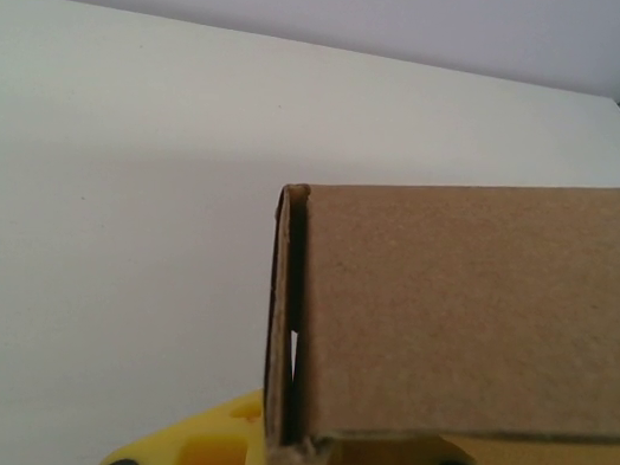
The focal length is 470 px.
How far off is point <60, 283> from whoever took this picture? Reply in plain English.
10.1 inches from the camera.
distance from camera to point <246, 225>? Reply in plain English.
12.7 inches.
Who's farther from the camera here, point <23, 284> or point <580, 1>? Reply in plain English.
That would be point <580, 1>.
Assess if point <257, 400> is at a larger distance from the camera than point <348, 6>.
No
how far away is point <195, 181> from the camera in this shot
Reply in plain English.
The depth is 12.9 inches.
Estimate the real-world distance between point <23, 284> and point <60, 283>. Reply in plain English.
Somewhere around 0.8 inches.
